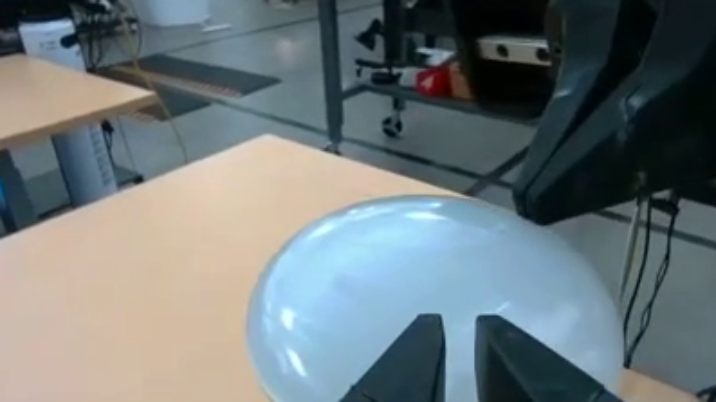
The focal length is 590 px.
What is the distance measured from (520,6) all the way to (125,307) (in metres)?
0.725

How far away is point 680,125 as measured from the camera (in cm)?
17.4

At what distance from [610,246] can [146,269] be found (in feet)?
5.838

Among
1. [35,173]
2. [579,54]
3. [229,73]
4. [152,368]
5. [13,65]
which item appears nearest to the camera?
[579,54]

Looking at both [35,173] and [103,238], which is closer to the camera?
[103,238]

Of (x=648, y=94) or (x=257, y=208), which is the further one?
(x=257, y=208)

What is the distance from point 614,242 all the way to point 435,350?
7.479ft

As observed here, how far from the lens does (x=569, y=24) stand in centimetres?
20.2

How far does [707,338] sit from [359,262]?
1.800 metres

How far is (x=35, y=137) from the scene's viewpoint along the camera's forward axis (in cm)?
132.4

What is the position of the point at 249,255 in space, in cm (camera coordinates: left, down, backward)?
(16.3, 8.4, -90.4)

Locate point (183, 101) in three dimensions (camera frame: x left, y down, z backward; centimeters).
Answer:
(98.9, -56.0, -346.6)

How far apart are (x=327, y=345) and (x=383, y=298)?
0.020 m

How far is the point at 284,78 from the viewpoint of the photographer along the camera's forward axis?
12.475ft

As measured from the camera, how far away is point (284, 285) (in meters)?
0.158

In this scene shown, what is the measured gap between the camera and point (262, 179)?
1130 mm

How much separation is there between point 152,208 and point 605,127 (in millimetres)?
981

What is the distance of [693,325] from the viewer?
1653 millimetres

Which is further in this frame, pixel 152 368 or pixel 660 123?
pixel 152 368

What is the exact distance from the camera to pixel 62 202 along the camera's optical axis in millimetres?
2166

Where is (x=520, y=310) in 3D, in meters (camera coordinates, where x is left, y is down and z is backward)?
(-0.043, 0.029, -0.149)

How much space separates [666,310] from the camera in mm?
1722

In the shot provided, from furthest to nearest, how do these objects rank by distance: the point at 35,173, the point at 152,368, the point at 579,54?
the point at 35,173
the point at 152,368
the point at 579,54
